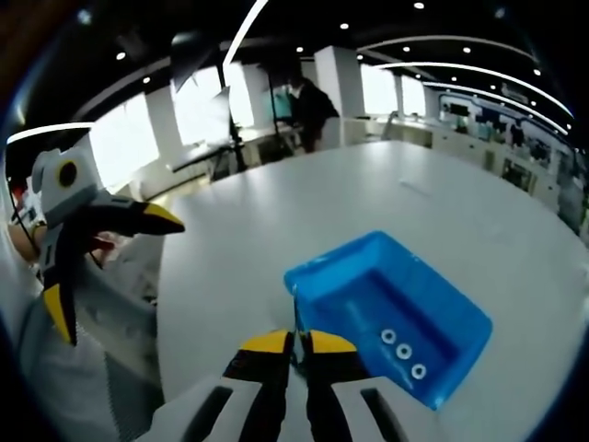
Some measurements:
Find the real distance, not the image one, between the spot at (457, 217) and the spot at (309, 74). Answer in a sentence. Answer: A straight line from the spot at (457, 217) to the spot at (309, 74) would be 444.6 cm long.
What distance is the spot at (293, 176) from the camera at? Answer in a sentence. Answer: The range from the camera to the spot at (293, 176) is 56.6 cm.
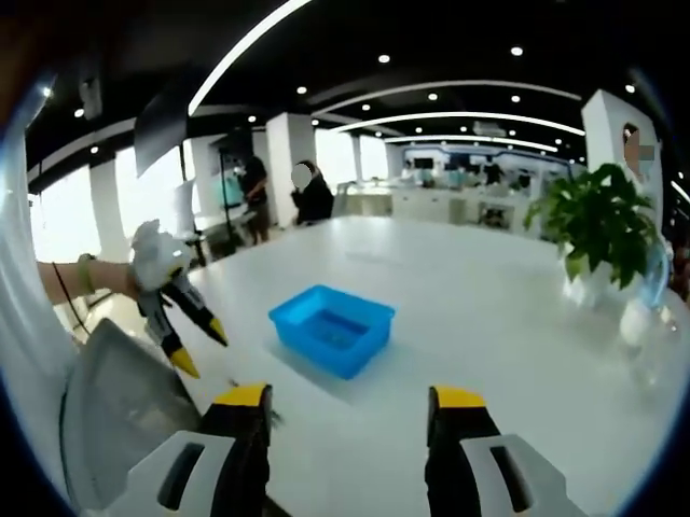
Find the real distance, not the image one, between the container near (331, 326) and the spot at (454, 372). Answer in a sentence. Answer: A straight line from the container near (331, 326) to the spot at (454, 372) would be 21.6 cm long.
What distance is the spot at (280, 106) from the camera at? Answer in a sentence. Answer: The range from the camera to the spot at (280, 106) is 309.3 cm.
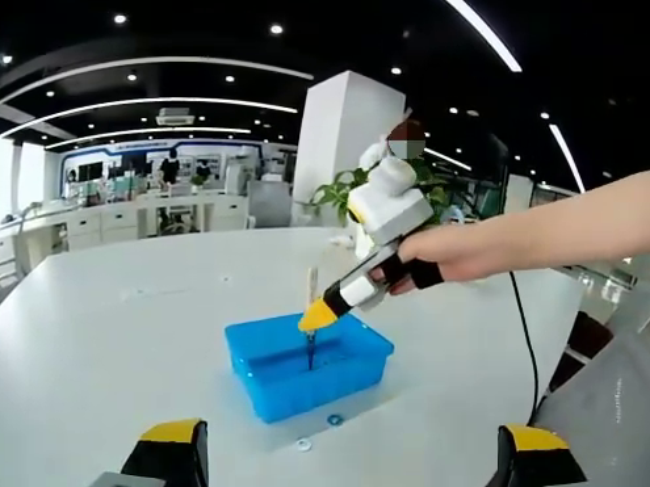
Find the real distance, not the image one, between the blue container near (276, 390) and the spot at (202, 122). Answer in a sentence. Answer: A straight line from the blue container near (276, 390) to the spot at (202, 122) would be 548.2 cm long.
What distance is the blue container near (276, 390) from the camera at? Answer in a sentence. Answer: The range from the camera to the blue container near (276, 390) is 21.9 cm.
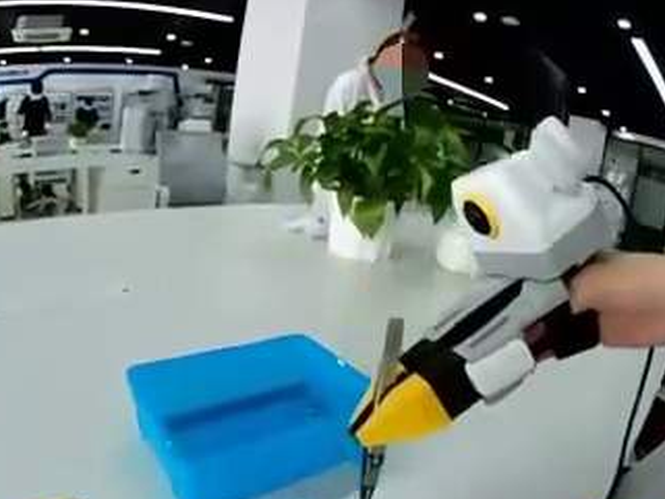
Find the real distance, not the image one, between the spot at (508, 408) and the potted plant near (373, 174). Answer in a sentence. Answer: A straight line from the spot at (508, 408) to the potted plant near (373, 174) would be 45.9 cm long.
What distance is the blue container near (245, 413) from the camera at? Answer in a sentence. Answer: The range from the camera to the blue container near (245, 413) is 34.3 cm.
